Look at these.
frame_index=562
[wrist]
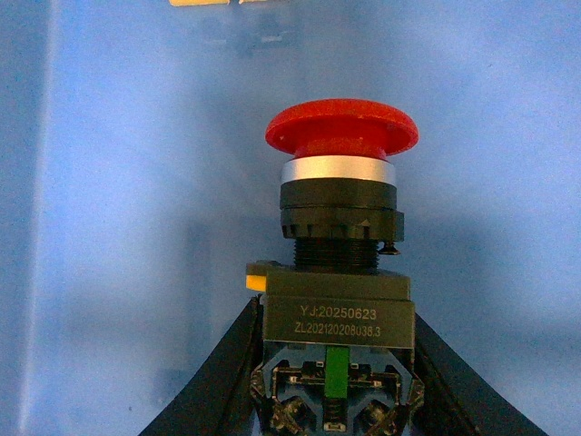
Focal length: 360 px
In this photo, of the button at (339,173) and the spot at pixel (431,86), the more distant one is the spot at pixel (431,86).
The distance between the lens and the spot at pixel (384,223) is 8 cm.
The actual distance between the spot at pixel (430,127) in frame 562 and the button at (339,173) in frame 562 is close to 5 cm.
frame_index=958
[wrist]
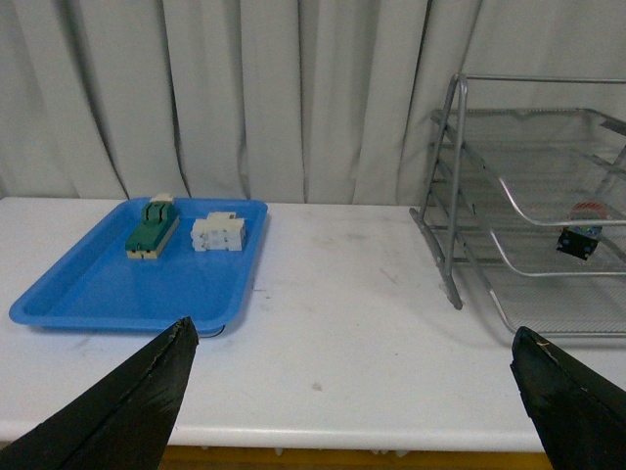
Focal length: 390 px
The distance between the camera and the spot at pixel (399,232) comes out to 67 cm.
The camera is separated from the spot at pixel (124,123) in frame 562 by 12 cm.
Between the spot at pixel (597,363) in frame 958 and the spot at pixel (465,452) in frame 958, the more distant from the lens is the spot at pixel (597,363) in frame 958.
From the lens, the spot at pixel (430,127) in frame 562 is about 11 cm away.
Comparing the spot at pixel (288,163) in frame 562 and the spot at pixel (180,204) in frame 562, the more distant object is the spot at pixel (180,204) in frame 562.
